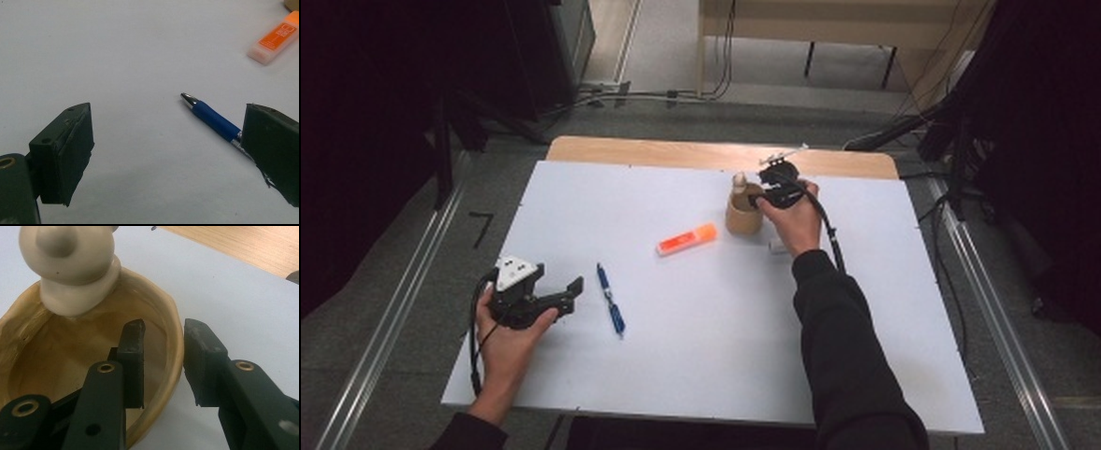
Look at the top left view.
1. What distance separates point x=174, y=156 from the camera? Use a full sentence.
The camera sees point x=174, y=156 at a depth of 144 mm.
2. Give me the range from the camera to point x=108, y=103. Use a full sentence.
The range from the camera to point x=108, y=103 is 169 mm.
3. How much distance separates the camera from the blue pen at x=212, y=116? Use a full sentence.
The depth at the blue pen at x=212, y=116 is 158 mm.
4. Could you check which is nearer to the camera, point x=234, y=78 or point x=264, y=131? Use a full sentence.
Between point x=264, y=131 and point x=234, y=78, the nearer to the camera turns out to be point x=264, y=131.
5. I need the actual distance from point x=108, y=103 to the blue pen at x=212, y=116, not the on-screen one. Use a full sentence.
The 3D distance between point x=108, y=103 and the blue pen at x=212, y=116 comes to 84 mm.
6. please estimate depth for point x=130, y=88
Use a full sentence.
Point x=130, y=88 lies at roughly 182 mm from the camera.
7. Which is closest to the camera between point x=263, y=111 and point x=243, y=198? Use a full sentence.
Of the two, point x=263, y=111 and point x=243, y=198, the one nearest the camera is point x=263, y=111.
